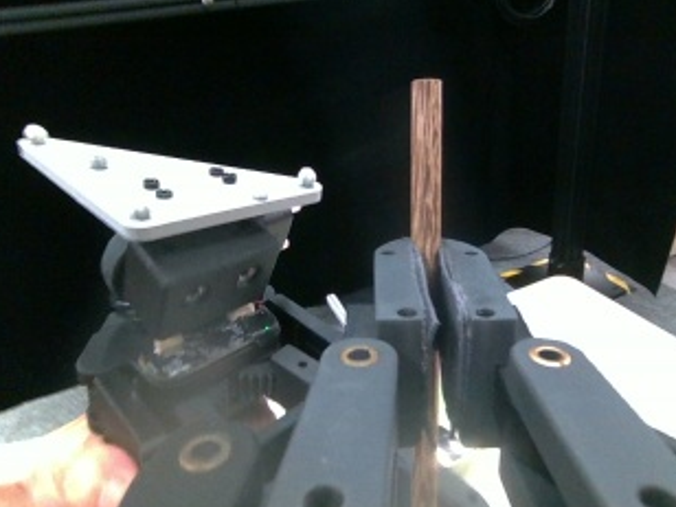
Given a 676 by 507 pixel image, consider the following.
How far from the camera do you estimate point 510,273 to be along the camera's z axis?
1718mm

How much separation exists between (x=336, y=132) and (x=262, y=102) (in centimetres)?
22.6

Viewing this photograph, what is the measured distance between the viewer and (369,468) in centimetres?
4.9

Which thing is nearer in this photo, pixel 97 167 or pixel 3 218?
pixel 97 167

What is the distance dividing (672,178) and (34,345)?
1.675 m

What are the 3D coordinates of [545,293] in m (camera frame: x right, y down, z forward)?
(0.268, 0.051, 0.592)

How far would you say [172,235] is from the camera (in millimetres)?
154

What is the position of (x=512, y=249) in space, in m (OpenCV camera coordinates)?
(0.665, -0.017, 1.756)

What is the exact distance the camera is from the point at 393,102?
1364 mm

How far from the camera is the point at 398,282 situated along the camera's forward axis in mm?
90

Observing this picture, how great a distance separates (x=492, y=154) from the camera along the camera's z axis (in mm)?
1610

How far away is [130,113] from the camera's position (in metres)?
1.083

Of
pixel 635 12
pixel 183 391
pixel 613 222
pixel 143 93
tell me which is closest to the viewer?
pixel 183 391

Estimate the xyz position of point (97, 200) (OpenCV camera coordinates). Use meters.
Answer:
(-0.069, -0.015, 0.144)

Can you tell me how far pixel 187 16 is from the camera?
104.9 centimetres

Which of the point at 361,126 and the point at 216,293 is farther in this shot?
the point at 361,126

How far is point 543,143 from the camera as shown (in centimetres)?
154.3

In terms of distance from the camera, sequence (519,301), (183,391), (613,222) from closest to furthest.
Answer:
1. (183,391)
2. (519,301)
3. (613,222)

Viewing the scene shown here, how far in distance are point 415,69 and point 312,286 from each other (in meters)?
0.717

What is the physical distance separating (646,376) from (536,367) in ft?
1.583

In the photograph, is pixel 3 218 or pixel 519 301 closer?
pixel 519 301

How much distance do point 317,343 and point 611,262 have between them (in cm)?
156.4

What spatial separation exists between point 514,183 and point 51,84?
1.430m
